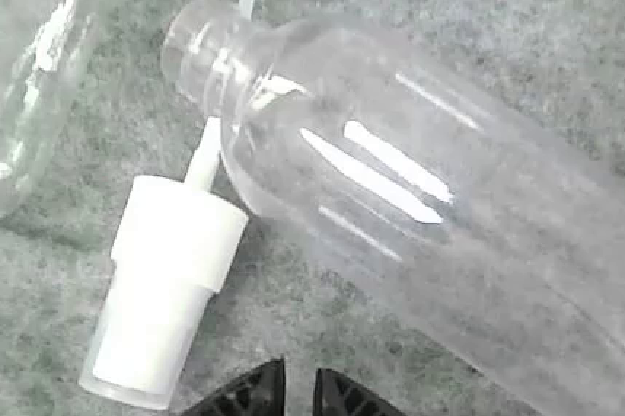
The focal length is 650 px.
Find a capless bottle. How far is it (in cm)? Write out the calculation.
Location: (477, 264)
Endpoints: (391, 307), (519, 114)
Size in pixels = sqrt((519 - 391)^2 + (307 - 114)^2) = 232 px
Real size: about 5.2 cm
Distance = focal length * real size / size in pixels = 650 * 5.2 / 232 = 14.6 cm
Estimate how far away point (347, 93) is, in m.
0.147
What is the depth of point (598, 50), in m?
0.148
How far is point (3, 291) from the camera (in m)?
0.144
